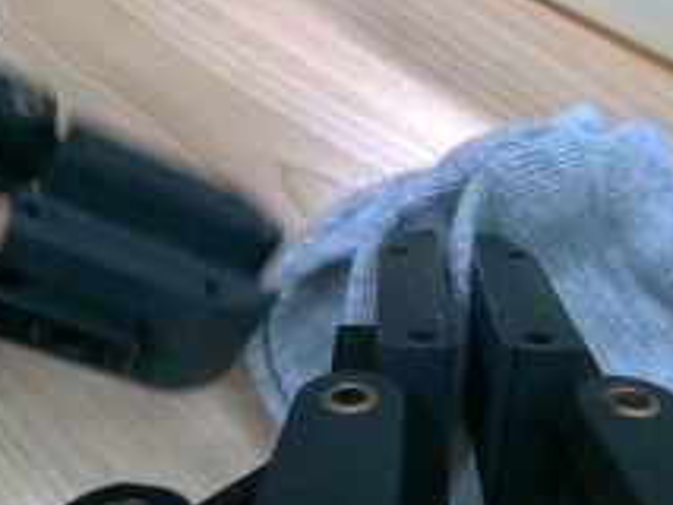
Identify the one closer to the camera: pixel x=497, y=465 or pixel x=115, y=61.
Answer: Looks like pixel x=497, y=465.
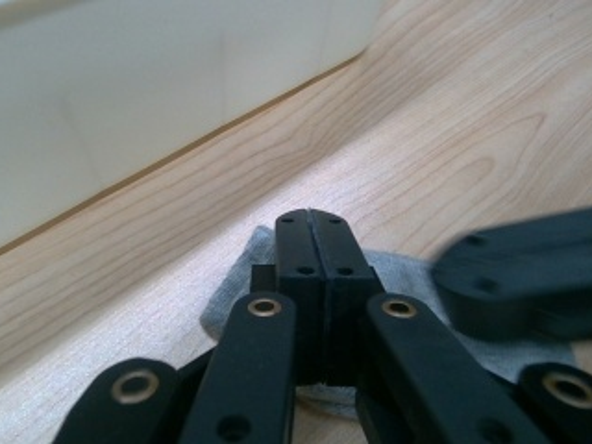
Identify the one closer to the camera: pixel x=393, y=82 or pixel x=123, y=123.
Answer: Looks like pixel x=123, y=123.
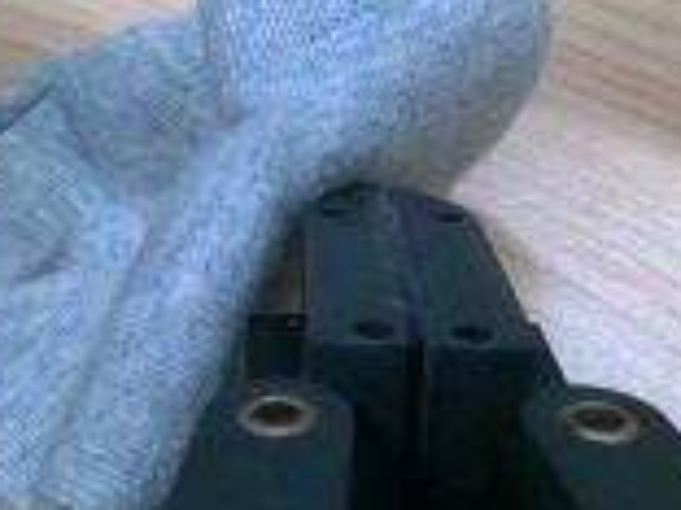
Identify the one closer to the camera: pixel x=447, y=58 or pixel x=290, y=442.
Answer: Looks like pixel x=290, y=442.
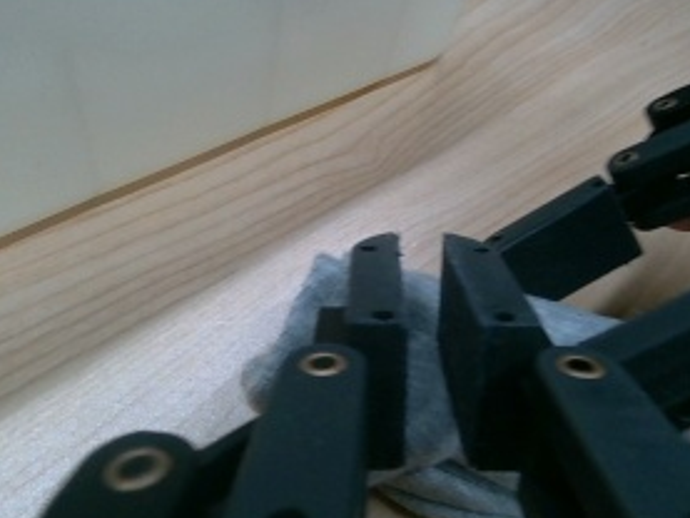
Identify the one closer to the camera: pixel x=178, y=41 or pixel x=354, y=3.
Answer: Looks like pixel x=178, y=41.
